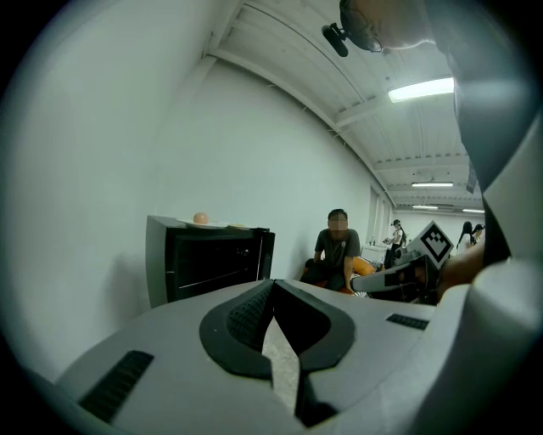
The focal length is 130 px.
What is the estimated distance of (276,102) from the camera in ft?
4.245

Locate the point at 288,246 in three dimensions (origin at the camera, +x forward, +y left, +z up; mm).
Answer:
(1497, -184, -352)

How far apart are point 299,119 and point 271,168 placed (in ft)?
3.190

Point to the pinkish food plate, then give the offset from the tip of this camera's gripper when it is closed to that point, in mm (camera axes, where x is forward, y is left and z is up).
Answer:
(202, 222), offset (237, 213, 39)

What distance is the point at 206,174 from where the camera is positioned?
95.1 cm

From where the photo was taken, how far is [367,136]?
6.417ft

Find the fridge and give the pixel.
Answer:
(209, 263)

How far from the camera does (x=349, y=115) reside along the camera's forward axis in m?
1.500

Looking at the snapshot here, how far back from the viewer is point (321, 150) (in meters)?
1.779

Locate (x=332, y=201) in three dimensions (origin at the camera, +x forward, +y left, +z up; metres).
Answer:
(1.973, -0.973, 0.256)

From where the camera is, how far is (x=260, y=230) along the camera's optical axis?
0.541 metres

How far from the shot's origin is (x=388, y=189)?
3.592 meters

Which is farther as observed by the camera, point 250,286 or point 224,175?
point 224,175

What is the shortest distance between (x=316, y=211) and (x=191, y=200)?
151.8 cm

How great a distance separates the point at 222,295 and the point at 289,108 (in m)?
2.048

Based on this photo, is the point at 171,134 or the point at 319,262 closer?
the point at 171,134

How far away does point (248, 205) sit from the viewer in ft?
3.889

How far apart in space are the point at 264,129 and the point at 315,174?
2.993 feet

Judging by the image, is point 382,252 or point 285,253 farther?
point 382,252
